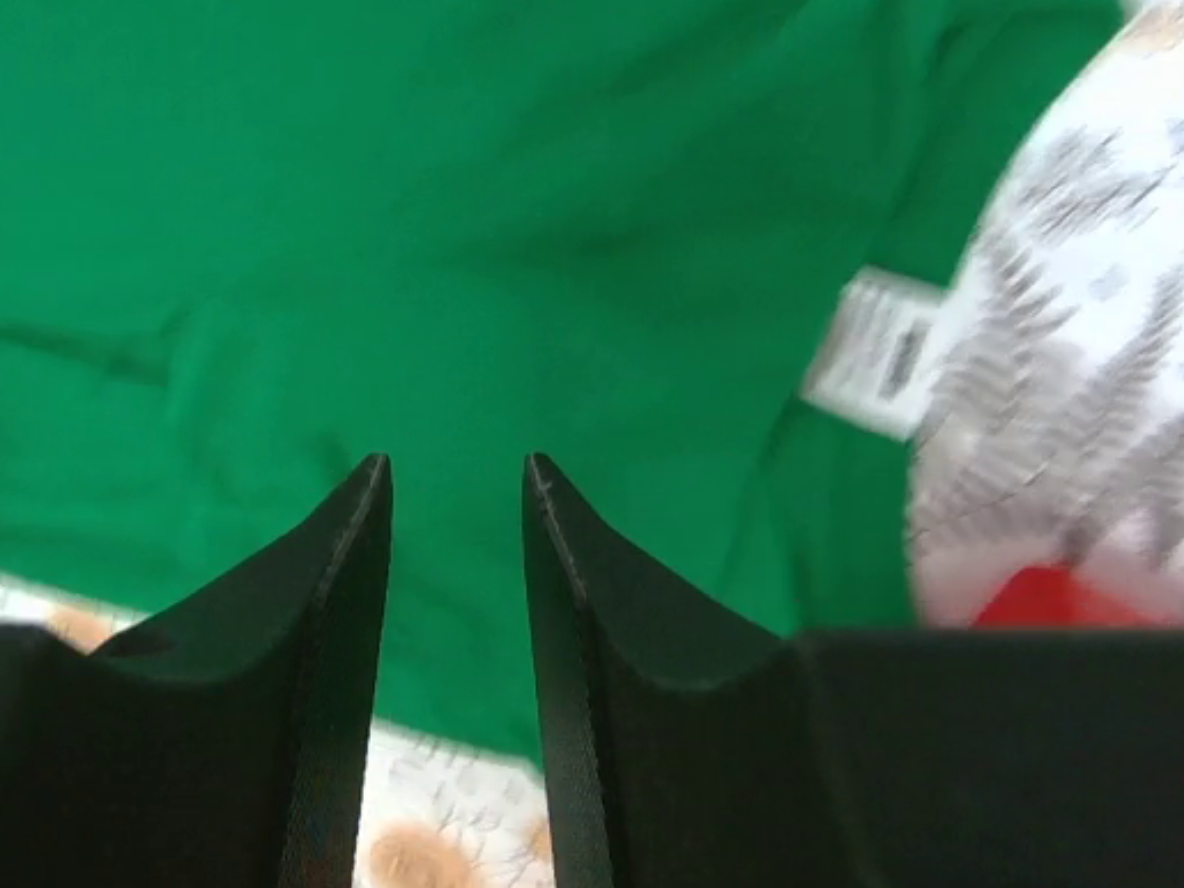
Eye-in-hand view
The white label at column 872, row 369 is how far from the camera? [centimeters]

around 22.1cm

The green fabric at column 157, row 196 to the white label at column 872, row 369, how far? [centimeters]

around 20.4cm

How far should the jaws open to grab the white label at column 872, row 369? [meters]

around 0.027m

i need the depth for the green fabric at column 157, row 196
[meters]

around 0.268m

